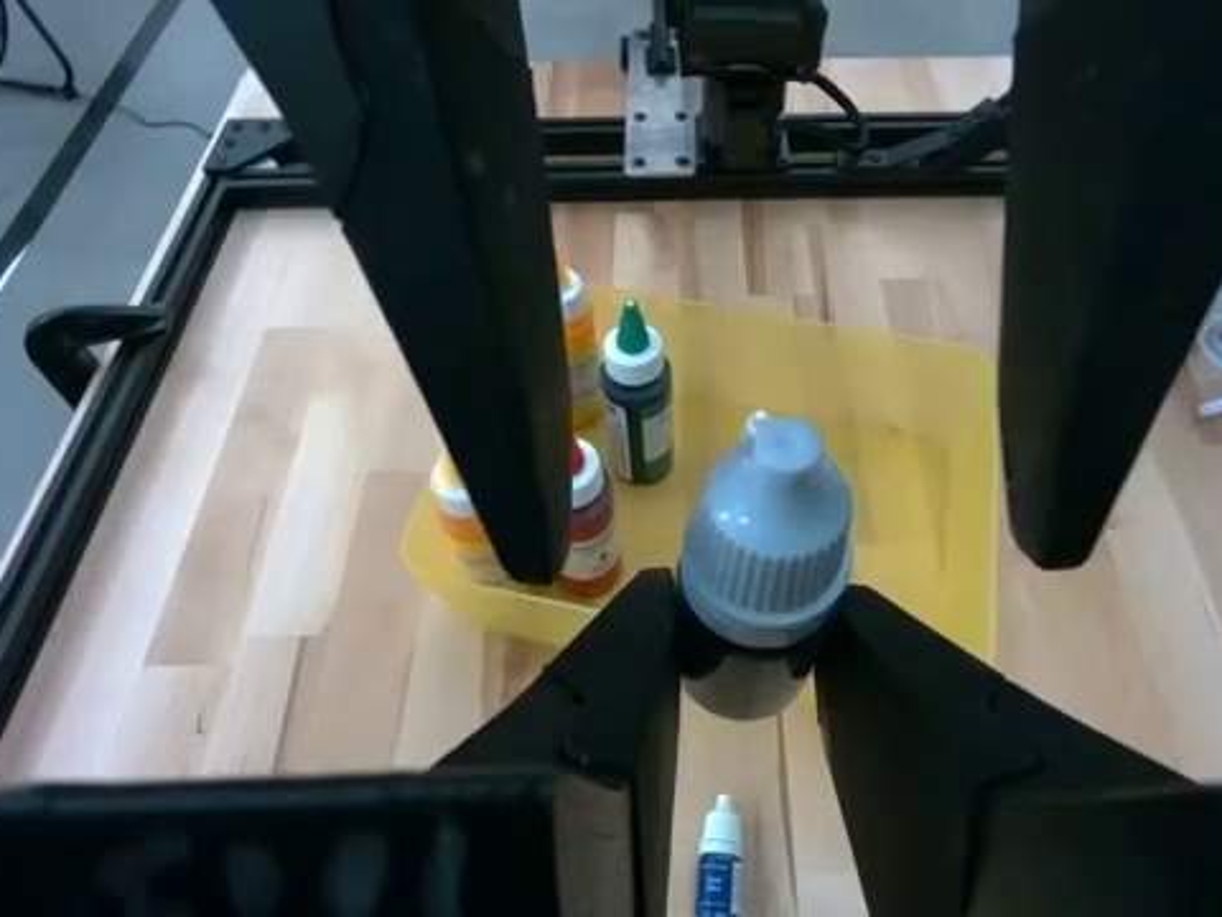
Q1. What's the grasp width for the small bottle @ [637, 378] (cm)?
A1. around 3.2 cm

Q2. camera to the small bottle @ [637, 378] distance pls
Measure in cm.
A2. around 38.4 cm

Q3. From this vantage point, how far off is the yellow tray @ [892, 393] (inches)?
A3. around 18.6 in

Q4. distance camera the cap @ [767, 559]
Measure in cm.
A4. around 7.7 cm

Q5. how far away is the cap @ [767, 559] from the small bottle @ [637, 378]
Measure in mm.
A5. around 312 mm

